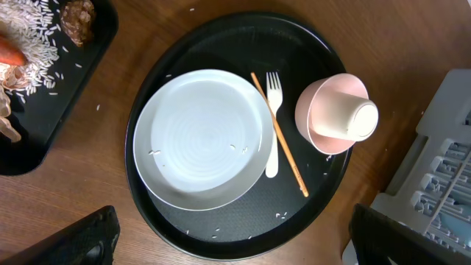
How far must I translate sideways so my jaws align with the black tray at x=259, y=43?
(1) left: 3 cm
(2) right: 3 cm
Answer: (2) right: 3 cm
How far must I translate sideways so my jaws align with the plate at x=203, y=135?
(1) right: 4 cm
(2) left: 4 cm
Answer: (2) left: 4 cm
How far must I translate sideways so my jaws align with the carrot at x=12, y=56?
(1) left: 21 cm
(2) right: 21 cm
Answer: (1) left: 21 cm
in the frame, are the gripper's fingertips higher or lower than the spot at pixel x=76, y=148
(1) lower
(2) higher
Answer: (1) lower
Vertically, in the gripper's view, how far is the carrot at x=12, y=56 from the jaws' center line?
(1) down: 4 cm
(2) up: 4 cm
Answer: (2) up: 4 cm
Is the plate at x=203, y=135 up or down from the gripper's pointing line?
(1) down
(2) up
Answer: (1) down
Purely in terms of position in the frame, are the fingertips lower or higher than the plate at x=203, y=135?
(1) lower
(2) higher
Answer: (1) lower
